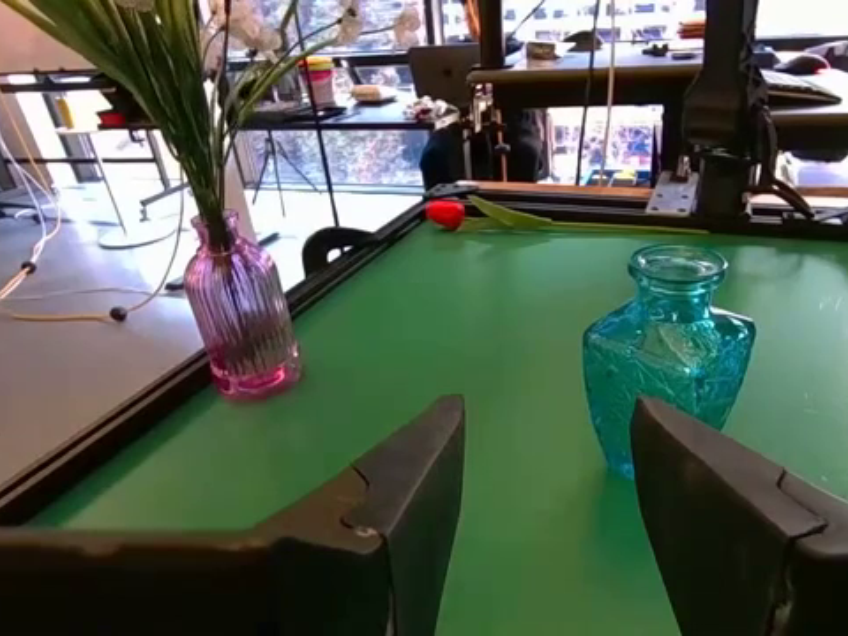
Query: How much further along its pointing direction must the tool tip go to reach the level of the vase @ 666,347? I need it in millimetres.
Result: Roughly 157mm.
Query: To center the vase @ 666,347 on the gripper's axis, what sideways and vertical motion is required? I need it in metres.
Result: Right 0.070m / down 0.048m.
